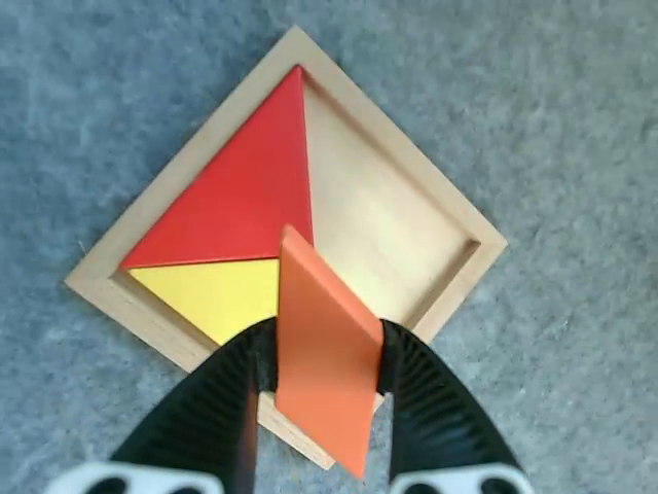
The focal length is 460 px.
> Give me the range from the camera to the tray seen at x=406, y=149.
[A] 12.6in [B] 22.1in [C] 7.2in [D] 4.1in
[C]
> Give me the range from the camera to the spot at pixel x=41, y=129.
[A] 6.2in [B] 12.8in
[A]
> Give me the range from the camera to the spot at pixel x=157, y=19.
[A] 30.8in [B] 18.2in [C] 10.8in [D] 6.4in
[D]
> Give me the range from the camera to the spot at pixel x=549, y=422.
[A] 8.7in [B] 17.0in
[A]
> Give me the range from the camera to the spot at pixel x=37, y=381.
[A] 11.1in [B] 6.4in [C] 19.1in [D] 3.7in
[B]
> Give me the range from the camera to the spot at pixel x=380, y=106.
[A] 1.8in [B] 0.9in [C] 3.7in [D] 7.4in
[D]
